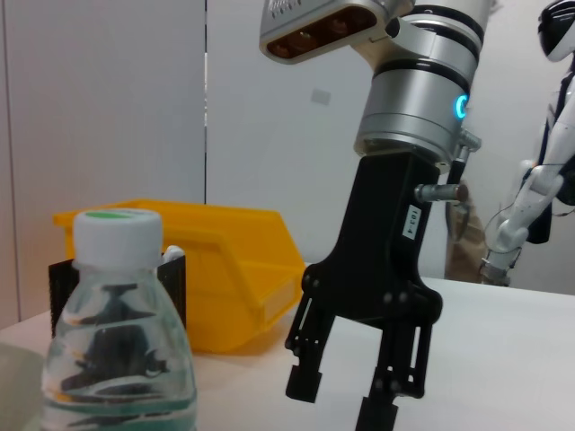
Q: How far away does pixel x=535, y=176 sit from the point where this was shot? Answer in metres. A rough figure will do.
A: 1.82 metres
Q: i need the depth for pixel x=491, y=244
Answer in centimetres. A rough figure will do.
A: 199 centimetres
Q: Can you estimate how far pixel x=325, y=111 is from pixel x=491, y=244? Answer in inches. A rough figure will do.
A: 53 inches
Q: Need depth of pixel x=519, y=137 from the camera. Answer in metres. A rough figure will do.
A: 2.39 metres
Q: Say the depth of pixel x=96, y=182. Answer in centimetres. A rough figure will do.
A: 68 centimetres
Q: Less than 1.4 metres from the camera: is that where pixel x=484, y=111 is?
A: nope
